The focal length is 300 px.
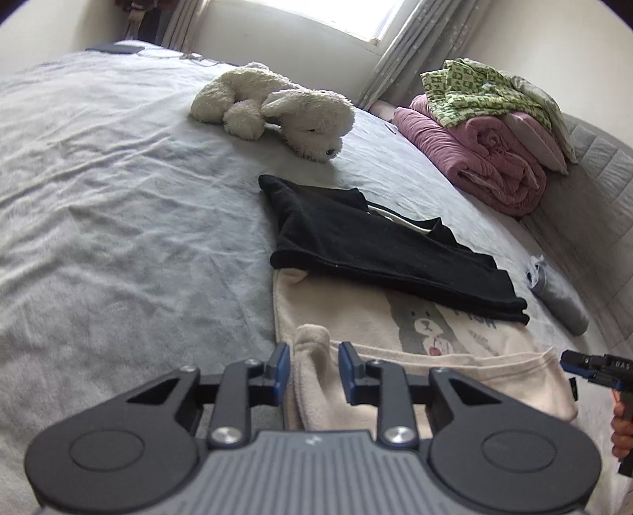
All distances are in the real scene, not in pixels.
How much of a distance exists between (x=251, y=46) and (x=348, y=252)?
7.849ft

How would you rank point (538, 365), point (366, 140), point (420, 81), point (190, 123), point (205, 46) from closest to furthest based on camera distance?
1. point (538, 365)
2. point (190, 123)
3. point (366, 140)
4. point (205, 46)
5. point (420, 81)

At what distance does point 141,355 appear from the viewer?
0.138 meters

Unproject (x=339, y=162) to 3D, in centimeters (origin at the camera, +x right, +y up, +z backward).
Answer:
(5.0, 21.3, -51.3)

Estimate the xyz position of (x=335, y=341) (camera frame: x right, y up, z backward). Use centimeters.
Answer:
(1.5, -4.2, -19.6)

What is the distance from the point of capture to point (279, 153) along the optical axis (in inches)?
16.50

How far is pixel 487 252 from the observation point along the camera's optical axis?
523mm

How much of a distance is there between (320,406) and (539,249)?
3.611 ft

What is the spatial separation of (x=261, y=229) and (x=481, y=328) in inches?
10.51

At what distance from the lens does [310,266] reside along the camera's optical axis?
0.229m

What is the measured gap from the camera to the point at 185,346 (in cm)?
15.5

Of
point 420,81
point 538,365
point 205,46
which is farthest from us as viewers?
point 420,81

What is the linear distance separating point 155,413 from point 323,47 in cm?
256.4

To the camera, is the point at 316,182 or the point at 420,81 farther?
the point at 420,81

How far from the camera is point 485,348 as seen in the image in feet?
0.910

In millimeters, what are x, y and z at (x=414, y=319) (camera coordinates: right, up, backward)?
(93, -37, -257)

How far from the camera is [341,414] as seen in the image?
0.155 m

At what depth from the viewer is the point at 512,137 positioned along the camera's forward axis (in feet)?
2.656

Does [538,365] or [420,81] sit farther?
[420,81]

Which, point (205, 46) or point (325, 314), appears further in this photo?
point (205, 46)

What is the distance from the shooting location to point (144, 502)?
0.117 feet

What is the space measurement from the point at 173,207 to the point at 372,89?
230.6 centimetres

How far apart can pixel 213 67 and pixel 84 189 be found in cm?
101.9
